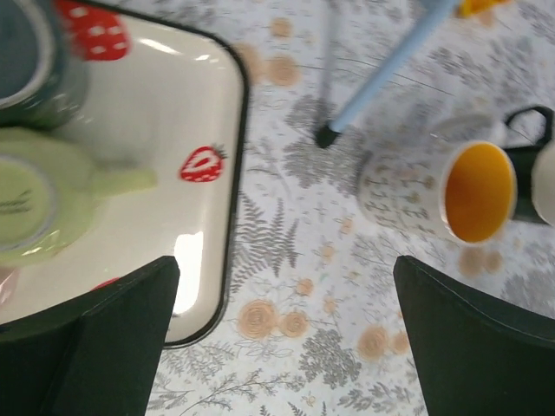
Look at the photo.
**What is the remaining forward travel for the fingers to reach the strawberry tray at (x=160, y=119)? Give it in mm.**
174

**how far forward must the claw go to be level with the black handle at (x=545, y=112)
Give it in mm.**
227

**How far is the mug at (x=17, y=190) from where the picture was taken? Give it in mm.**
180

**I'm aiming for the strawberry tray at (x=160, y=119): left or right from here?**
left

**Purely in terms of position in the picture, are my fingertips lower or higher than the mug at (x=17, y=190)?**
Lower.

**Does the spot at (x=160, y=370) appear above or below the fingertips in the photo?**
Below.

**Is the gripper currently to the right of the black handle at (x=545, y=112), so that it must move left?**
No.

